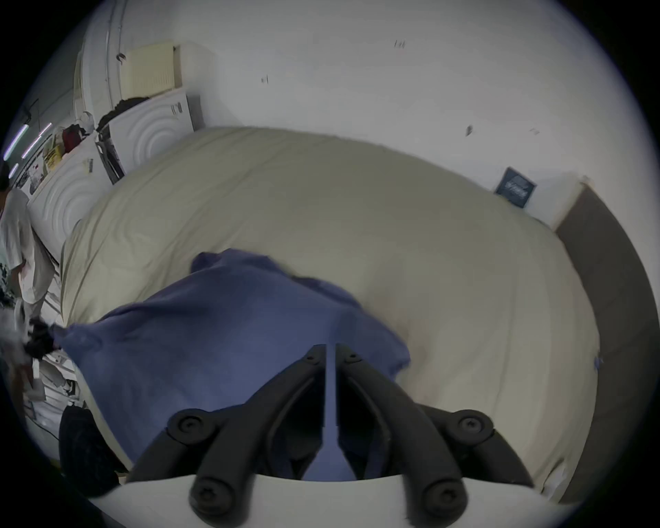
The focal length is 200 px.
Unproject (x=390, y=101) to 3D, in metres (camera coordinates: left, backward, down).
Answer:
(-0.239, -0.575, -0.646)

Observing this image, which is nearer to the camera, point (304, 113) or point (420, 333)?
point (420, 333)

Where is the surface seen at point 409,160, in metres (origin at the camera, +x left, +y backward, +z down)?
(-0.288, -0.609, -0.377)

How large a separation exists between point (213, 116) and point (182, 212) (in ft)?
3.692

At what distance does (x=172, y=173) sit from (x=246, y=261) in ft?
1.855

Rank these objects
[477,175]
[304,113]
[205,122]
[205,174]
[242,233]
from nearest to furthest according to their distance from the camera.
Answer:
[242,233] → [205,174] → [477,175] → [304,113] → [205,122]

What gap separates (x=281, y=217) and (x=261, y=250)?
0.087 metres

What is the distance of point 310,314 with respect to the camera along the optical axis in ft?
0.735

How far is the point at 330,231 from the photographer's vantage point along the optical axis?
34.0 cm

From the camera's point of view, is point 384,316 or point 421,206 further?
point 421,206

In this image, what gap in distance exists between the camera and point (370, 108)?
0.627 meters

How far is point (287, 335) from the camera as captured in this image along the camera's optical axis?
0.208 m

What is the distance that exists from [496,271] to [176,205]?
2.446ft

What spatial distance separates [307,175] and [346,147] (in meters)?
0.269

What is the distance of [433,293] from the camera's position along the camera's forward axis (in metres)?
0.275

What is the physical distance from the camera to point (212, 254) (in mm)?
288

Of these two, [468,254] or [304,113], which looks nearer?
[468,254]

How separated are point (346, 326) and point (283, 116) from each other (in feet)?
3.373

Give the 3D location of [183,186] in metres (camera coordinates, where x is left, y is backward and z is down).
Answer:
(0.417, -0.426, -0.221)

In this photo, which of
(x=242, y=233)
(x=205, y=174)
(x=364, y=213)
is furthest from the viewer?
(x=205, y=174)

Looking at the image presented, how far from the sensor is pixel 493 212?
1.493 feet

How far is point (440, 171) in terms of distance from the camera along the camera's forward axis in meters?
0.592

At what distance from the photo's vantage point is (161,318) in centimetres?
19.5
